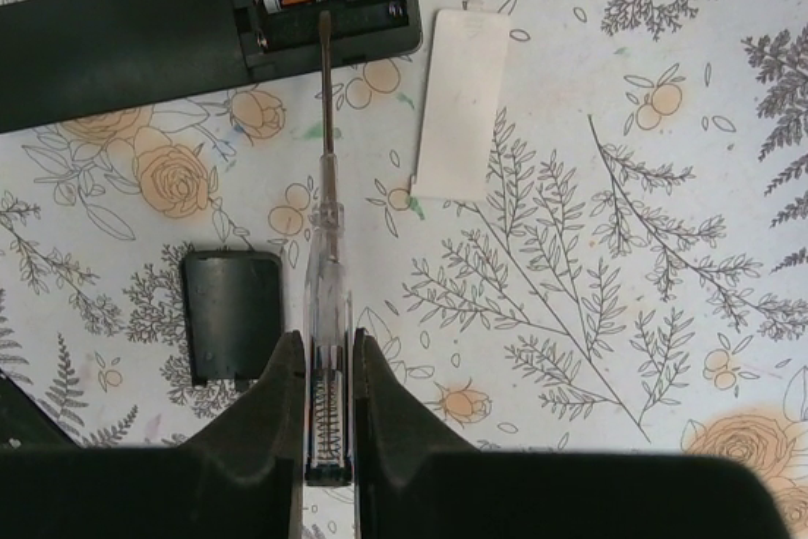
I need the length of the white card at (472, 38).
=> ~2.4 inches
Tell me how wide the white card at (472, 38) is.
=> ~0.9 inches
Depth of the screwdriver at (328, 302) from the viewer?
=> ~5.5 inches
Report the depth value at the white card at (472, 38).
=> ~7.2 inches
